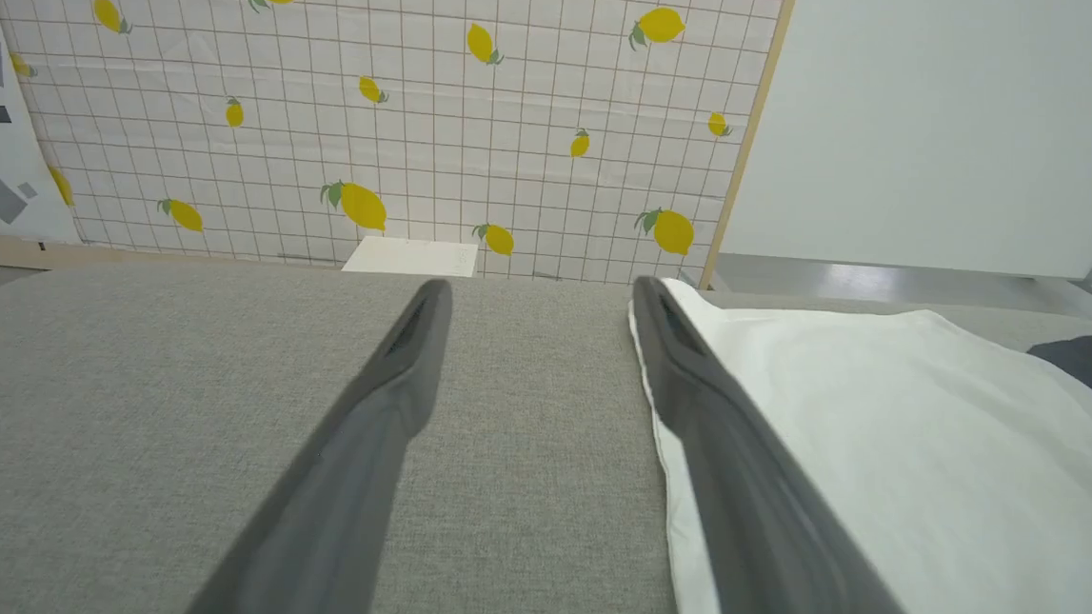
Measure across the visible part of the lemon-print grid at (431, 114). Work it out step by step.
Physical size ≈ 125.9 cm
Edge pixels: (27, 84), (740, 137)
Size in the image = sqrt((740 - 27)^2 + (137 - 84)^2) = 715 px
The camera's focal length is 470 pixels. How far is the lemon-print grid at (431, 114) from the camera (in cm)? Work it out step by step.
Distance = focal length * physical size / size in the image = 470 * 125.9 / 715 = 82.8 cm
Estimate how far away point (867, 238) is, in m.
1.113
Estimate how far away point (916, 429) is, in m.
0.273
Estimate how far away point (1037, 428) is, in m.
0.279
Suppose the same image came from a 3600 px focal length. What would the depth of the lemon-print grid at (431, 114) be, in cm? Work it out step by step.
Distance = focal length * physical size / size in the image = 3600 * 125.9 / 715 = 633.9 cm
